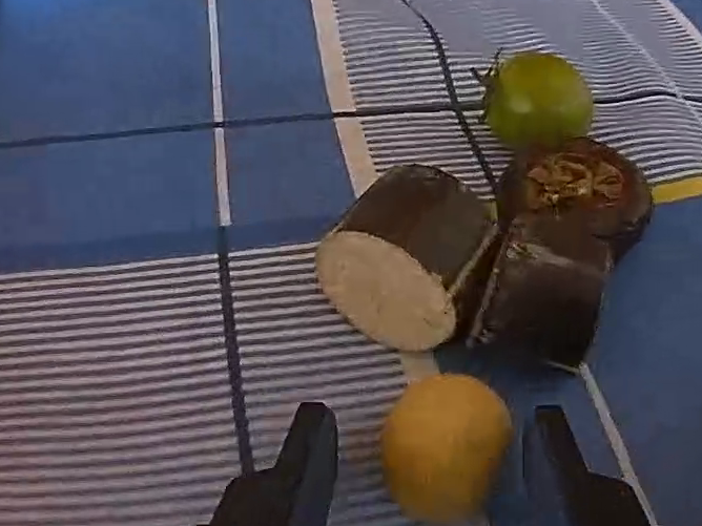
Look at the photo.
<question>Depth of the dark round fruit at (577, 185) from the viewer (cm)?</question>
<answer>About 16.0 centimeters.</answer>
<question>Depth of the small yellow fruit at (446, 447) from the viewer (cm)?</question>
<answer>About 11.3 centimeters.</answer>
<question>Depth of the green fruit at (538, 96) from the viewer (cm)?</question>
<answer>About 18.0 centimeters.</answer>
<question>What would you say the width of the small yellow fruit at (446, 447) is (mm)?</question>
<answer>About 24 millimeters.</answer>
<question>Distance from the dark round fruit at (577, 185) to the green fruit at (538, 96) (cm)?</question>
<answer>About 3.5 centimeters.</answer>
